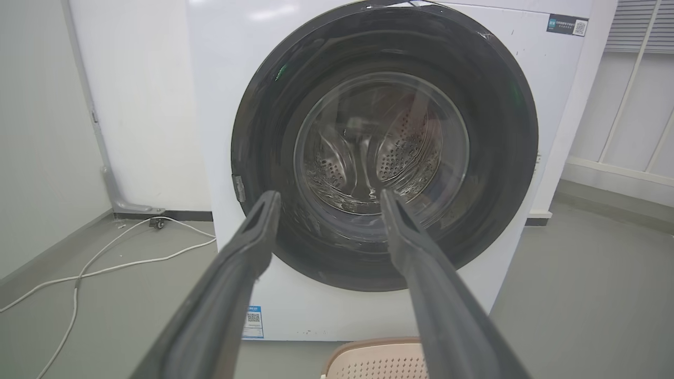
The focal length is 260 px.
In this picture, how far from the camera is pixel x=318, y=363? 60.6 cm
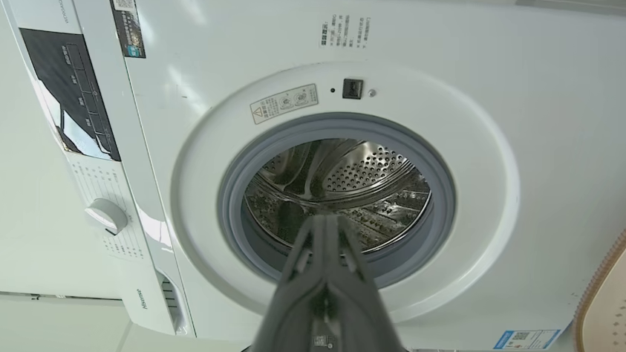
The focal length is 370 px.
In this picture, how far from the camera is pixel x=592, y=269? 56.7 cm
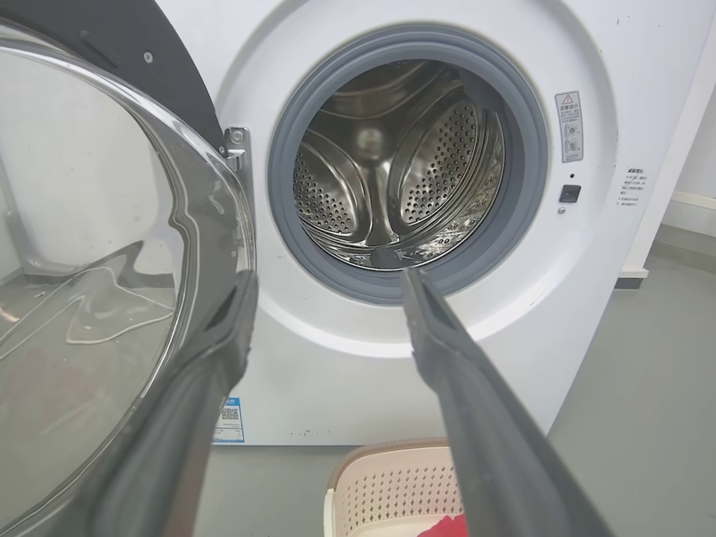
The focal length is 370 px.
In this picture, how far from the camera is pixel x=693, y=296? 125.7 cm
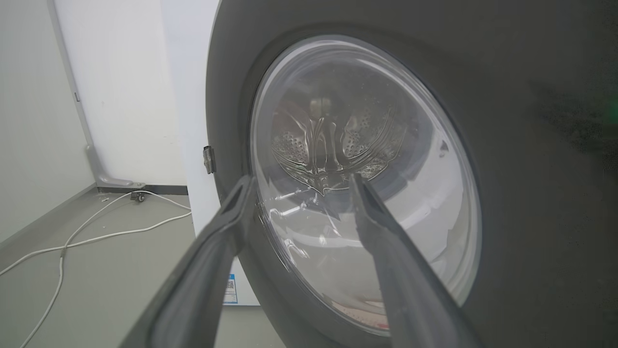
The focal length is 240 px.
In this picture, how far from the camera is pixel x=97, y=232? 88.9 cm
